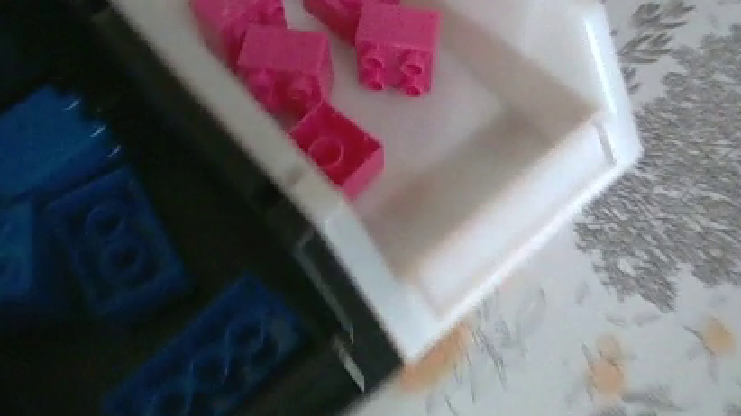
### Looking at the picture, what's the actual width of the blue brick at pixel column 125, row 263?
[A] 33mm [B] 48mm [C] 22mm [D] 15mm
[A]

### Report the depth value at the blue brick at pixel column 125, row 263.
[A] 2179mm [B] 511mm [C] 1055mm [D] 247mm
[D]

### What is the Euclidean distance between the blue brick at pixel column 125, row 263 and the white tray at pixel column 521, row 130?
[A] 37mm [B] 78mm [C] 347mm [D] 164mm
[D]

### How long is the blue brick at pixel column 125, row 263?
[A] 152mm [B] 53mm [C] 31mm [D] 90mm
[B]

